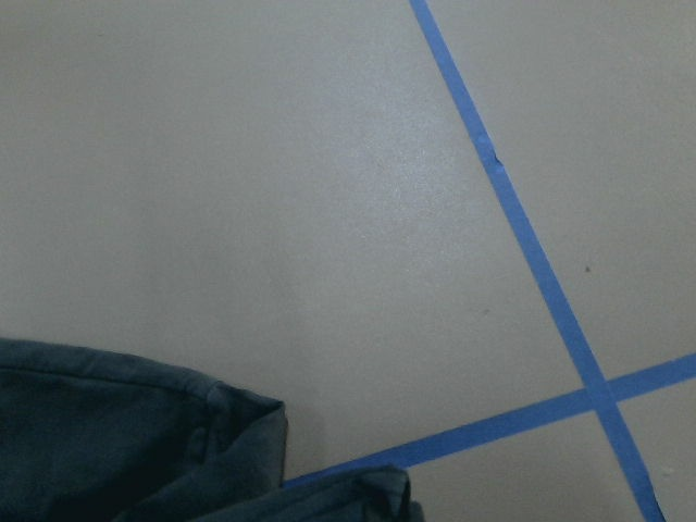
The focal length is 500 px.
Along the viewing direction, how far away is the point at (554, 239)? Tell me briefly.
About 0.260 meters.

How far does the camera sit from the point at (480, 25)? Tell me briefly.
That's 0.320 meters.

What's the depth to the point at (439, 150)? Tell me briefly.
0.288 meters, roughly.

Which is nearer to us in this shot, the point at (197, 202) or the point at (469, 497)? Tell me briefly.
Should be the point at (469, 497).

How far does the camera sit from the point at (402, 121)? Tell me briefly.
0.299 meters from the camera.

